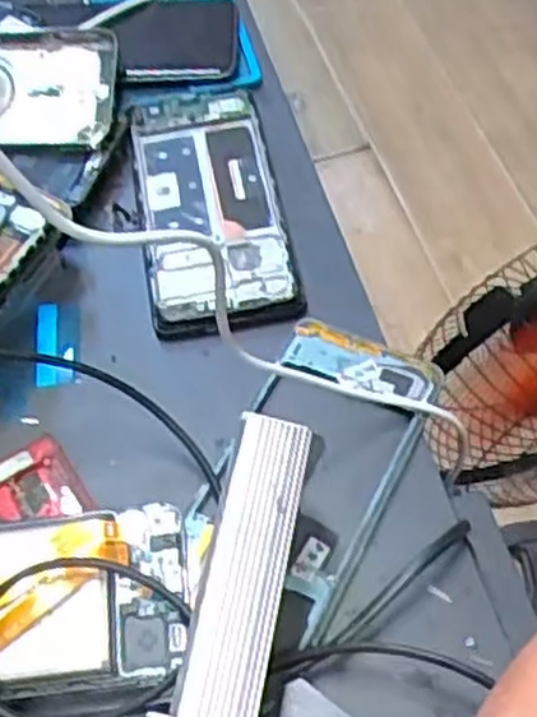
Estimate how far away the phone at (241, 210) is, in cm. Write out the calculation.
Edges: (194, 96), (234, 325)
True span across the line of sight ≈ 12.2 cm
Apparent span = √((234 - 194)² + (325 - 96)²) = 232 px
Focal length ≈ 950 px
Distance from the camera = focal length × true span / apparent span = 950 × 12.2 / 232 = 50.0 cm
